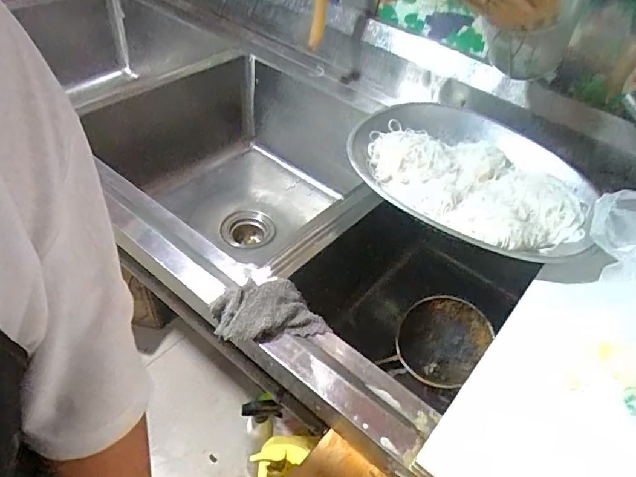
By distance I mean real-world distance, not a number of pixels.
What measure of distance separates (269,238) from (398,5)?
1.709ft

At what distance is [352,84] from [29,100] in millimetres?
817

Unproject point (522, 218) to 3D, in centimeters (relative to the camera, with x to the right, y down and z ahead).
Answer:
(27.4, -2.6, 63.6)

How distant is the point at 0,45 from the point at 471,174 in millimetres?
625

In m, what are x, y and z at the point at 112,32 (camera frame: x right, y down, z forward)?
(-0.568, -0.566, 1.309)

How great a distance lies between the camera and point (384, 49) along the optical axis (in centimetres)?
93.5

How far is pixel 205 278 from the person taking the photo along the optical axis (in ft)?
1.92

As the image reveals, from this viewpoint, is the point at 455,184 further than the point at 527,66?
No

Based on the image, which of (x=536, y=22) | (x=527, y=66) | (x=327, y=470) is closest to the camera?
(x=327, y=470)

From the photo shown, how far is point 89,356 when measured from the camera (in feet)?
0.98

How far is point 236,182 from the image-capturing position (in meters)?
1.13

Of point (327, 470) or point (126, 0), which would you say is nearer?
point (327, 470)

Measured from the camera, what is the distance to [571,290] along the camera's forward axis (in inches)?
23.11

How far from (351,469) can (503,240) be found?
328 mm

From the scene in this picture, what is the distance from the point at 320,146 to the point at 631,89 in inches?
23.24

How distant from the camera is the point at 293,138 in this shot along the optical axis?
111.4 cm

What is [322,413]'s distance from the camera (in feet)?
1.69

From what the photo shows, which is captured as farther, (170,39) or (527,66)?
(170,39)

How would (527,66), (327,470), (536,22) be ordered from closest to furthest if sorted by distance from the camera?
(327,470)
(536,22)
(527,66)

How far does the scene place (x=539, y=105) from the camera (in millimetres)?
820

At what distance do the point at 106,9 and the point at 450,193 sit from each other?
1.12m

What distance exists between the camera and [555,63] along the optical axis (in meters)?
0.77

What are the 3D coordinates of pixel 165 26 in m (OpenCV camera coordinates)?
(-0.386, -0.537, 1.204)
